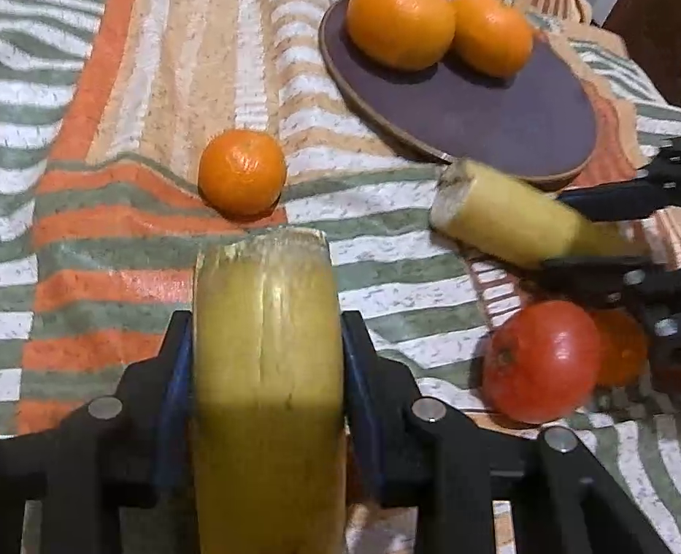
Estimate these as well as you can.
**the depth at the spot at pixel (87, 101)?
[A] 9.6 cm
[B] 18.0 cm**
[B]

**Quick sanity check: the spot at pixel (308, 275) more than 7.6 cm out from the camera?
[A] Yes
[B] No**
[A]

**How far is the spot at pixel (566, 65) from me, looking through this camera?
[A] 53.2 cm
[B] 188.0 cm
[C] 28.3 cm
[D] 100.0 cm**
[C]

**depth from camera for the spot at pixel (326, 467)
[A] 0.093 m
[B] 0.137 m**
[A]

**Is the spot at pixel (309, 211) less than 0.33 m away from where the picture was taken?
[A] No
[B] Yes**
[B]

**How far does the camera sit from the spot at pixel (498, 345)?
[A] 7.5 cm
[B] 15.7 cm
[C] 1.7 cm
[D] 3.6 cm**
[B]

